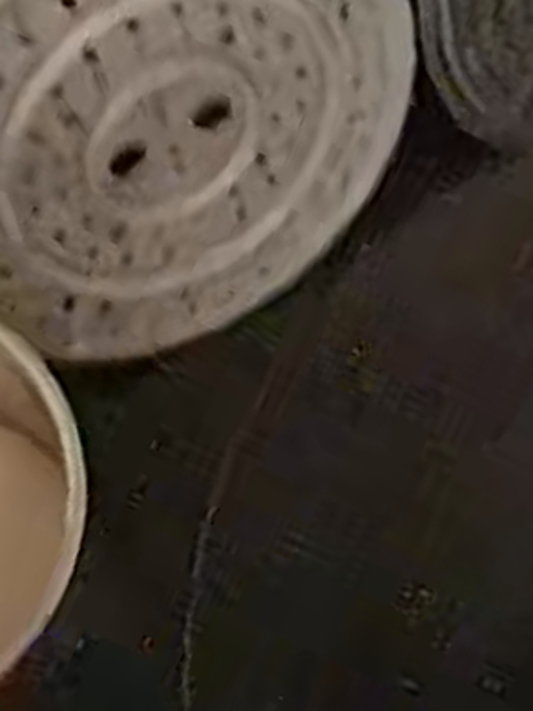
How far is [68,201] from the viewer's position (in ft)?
1.834

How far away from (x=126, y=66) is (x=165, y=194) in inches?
2.86

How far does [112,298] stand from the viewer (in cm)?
60.9

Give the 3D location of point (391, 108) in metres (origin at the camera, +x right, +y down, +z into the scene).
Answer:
(0.056, -0.110, 0.606)

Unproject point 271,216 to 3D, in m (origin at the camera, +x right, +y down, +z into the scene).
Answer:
(0.002, -0.063, 0.624)

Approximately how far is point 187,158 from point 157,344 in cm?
9.9

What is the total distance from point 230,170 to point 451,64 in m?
0.110

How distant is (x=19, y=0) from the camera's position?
1.571 ft

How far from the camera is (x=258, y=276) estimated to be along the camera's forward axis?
644mm

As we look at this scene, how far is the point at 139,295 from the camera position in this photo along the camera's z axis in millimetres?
616

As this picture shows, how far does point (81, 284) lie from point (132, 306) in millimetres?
33

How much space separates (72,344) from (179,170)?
0.301 feet

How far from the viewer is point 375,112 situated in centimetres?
60.4

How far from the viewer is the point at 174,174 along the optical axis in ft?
1.908

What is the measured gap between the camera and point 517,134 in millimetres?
653

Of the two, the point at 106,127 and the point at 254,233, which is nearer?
the point at 106,127

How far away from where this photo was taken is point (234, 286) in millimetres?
642

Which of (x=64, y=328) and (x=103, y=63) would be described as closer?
(x=103, y=63)

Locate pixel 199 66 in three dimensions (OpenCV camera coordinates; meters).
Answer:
(-0.026, -0.115, 0.549)

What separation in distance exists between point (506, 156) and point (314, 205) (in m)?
0.103

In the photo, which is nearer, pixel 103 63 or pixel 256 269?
pixel 103 63
